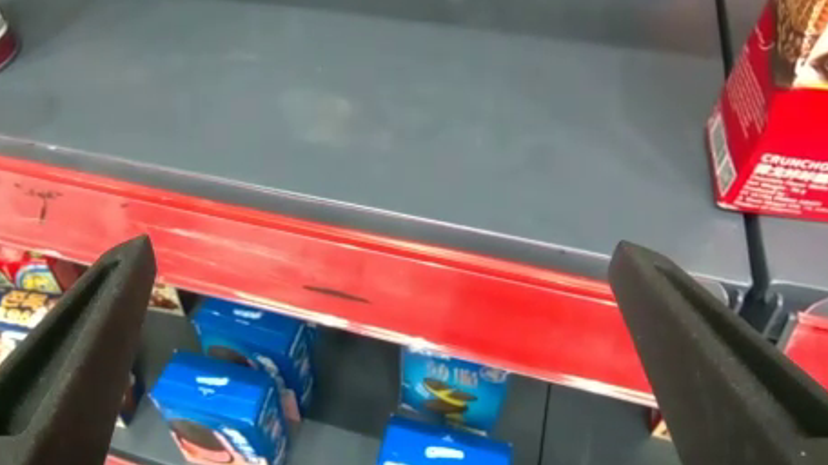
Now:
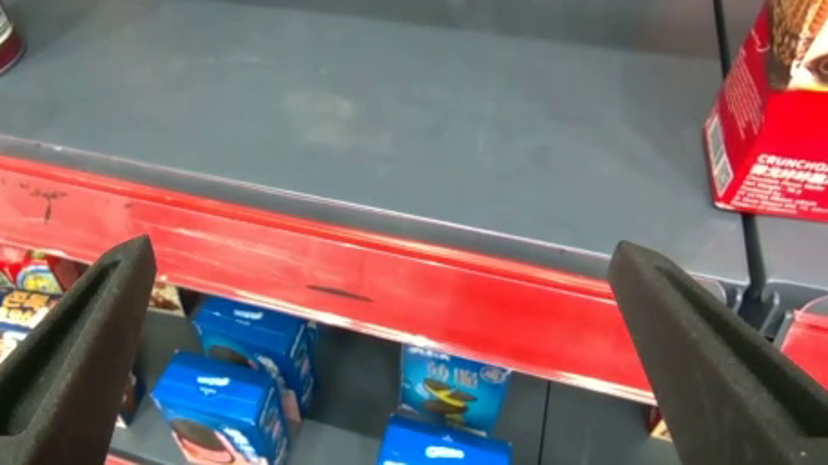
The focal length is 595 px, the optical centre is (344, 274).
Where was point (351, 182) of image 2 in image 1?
[349, 182]
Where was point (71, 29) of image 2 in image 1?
[67, 27]
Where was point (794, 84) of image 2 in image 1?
[798, 82]
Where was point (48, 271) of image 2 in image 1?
[47, 270]
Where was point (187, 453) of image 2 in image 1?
[187, 453]
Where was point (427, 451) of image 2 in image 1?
[427, 451]
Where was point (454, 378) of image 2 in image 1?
[455, 378]
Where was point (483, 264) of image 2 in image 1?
[483, 265]
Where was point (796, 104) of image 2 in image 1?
[800, 102]
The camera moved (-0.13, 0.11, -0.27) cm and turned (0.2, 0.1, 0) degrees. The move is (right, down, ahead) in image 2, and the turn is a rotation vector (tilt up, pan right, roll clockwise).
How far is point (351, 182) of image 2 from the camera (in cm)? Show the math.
Same point in image 1: (349, 182)
Lens distortion: small
Corrected for the turn = (349, 182) rotated by (-0.2, -0.1, 0) degrees = (348, 184)
Parallax in x = 348 - 351 = -3 px, too small to triangulate
Estimated depth ~ 23.8 cm
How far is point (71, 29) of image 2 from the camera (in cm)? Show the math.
Same point in image 1: (67, 27)
Lens distortion: small
Corrected for the turn = (67, 27) rotated by (-0.2, -0.1, 0) degrees = (66, 29)
Parallax in x = 66 - 71 = -5 px, too small to triangulate
Estimated depth ~ 33.1 cm
